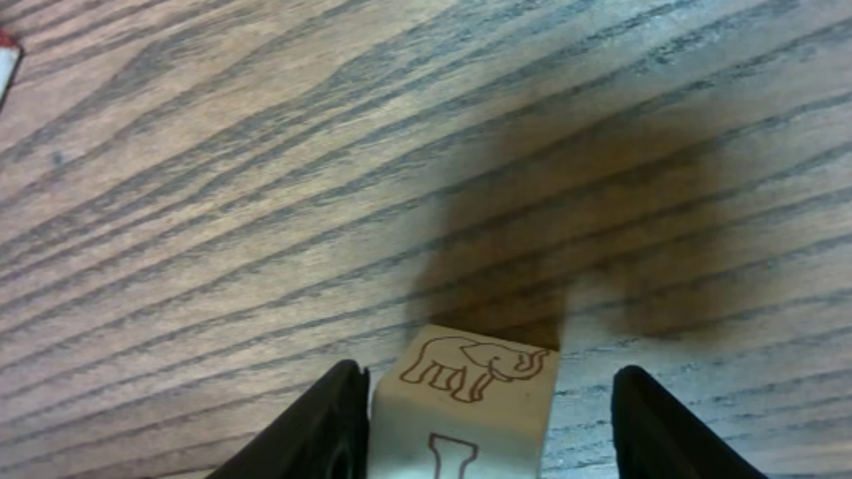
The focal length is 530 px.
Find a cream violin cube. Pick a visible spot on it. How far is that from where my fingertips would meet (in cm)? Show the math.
Where the fingertips would meet: pixel (503, 391), depth ≈ 9.5 cm
Cream violin cube: pixel (464, 392), depth ≈ 9.0 cm
Forward = object depth - fingertip depth = 9.0 - 9.5 = -0.5 cm
Right of the fingertips ≈ -0.7 cm
Down from the fingertips ≈ -0.2 cm
Distance = sqrt(forward^2 + right^2 + down^2) = sqrt((-0.5)^2 + (-0.7)^2 + (-0.2)^2) = 0.9 cm
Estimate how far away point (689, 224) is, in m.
0.10
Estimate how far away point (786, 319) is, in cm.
10.4
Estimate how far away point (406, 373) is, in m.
0.09
